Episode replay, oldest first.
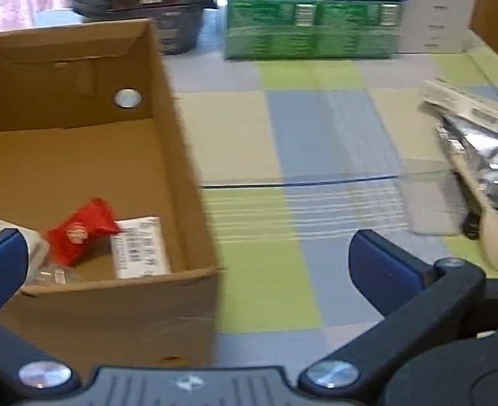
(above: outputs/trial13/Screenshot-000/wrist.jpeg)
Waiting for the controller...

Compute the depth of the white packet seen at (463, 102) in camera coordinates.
approximately 22.2 inches

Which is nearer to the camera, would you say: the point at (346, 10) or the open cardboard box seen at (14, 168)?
the open cardboard box seen at (14, 168)

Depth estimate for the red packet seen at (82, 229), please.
approximately 15.3 inches

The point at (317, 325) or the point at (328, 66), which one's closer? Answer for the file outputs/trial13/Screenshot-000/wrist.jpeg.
the point at (317, 325)

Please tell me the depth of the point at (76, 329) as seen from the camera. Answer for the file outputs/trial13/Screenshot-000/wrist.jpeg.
approximately 10.0 inches

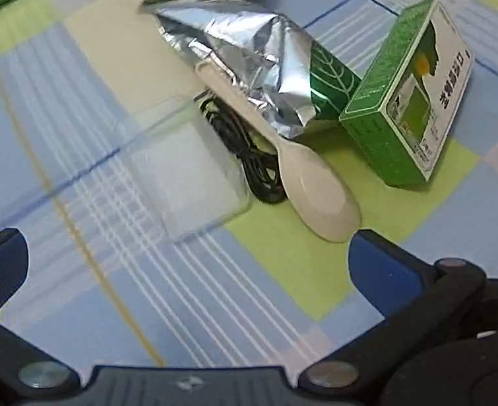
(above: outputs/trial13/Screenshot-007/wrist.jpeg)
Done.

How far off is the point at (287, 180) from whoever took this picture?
approximately 10.6 inches

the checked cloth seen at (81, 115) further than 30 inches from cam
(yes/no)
no

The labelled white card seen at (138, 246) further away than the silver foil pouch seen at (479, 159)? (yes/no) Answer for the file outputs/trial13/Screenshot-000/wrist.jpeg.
no

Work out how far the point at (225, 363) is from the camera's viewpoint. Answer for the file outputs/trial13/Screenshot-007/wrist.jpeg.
approximately 9.4 inches

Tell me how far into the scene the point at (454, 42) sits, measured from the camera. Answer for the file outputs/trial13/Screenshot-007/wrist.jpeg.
approximately 11.4 inches

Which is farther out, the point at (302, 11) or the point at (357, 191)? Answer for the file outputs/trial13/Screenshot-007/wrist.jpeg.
the point at (302, 11)

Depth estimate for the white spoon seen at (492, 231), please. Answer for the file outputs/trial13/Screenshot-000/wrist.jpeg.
approximately 17.1 inches

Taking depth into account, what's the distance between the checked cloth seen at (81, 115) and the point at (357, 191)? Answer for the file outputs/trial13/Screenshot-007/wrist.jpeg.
approximately 7.9 inches

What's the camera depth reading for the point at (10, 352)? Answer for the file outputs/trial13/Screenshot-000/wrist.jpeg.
approximately 2.6 inches

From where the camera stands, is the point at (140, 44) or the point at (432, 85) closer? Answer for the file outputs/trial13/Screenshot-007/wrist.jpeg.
the point at (432, 85)

